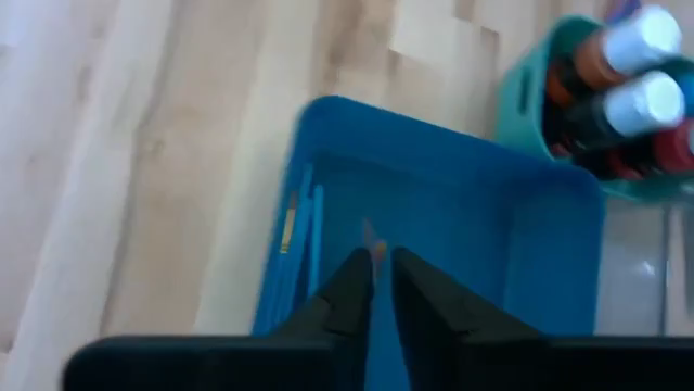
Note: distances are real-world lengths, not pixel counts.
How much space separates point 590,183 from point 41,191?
321 millimetres

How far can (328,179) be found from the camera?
231 mm

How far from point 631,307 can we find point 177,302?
33.8 cm

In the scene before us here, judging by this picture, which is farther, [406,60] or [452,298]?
[406,60]

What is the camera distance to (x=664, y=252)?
295mm

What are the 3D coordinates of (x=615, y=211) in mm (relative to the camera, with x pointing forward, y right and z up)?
(288, 219, -10)

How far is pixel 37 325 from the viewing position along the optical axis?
0.613 feet

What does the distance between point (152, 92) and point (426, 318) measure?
21.4cm

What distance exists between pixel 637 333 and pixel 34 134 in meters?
0.441

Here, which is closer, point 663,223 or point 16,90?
point 16,90

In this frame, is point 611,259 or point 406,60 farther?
point 611,259

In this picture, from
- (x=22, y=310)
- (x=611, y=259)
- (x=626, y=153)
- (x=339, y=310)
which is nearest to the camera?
(x=339, y=310)

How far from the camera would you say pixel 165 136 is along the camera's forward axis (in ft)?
0.694

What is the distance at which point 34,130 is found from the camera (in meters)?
0.195

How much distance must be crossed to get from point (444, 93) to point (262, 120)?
0.133 metres

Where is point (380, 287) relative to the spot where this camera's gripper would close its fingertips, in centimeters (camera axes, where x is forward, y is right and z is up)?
(12.4, 1.0, -4.0)

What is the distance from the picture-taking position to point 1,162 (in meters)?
0.190

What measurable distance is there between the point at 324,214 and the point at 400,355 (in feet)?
0.349

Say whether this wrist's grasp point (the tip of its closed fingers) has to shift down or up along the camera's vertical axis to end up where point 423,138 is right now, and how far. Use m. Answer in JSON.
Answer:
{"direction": "up", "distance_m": 0.055}

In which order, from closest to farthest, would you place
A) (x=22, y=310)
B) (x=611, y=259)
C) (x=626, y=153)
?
(x=22, y=310), (x=626, y=153), (x=611, y=259)

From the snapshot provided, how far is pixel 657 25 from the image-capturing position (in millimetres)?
183

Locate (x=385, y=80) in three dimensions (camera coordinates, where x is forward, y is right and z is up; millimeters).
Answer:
(250, 25, 84)

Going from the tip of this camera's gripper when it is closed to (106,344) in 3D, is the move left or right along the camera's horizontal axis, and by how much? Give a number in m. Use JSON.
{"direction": "left", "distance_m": 0.034}

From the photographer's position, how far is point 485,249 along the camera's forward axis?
0.255 meters

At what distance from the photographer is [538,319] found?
0.233m

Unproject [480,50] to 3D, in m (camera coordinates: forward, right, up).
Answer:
(0.272, 0.102, 0.115)

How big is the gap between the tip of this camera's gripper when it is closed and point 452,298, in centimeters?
4.0
